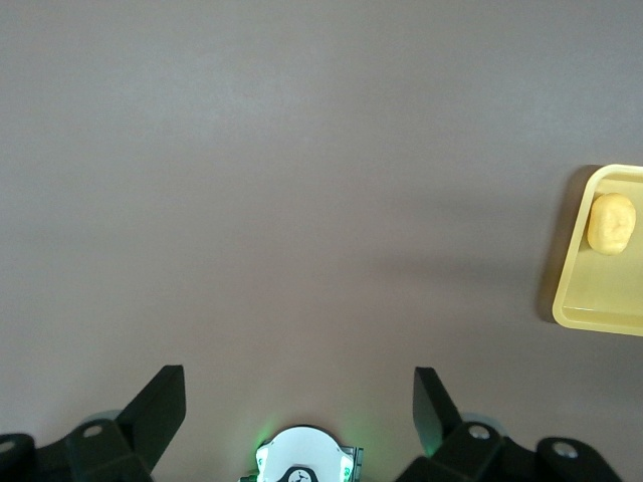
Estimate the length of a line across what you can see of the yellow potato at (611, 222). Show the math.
Physical span ≈ 9.2 cm
Endpoints: (607, 254), (616, 193)
Span in pixels = √((616 - 607)² + (254 - 193)²) = 62 px
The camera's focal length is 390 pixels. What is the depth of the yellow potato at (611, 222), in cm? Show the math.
Depth = focal length × physical span / span in pixels = 390 × 9.2 / 62 = 57.9 cm
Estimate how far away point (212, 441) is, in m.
0.758
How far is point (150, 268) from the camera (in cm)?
67.8
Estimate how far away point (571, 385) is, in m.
0.662
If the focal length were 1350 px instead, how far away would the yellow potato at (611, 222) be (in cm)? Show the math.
Depth = focal length × physical span / span in pixels = 1350 × 9.2 / 62 = 200.3 cm
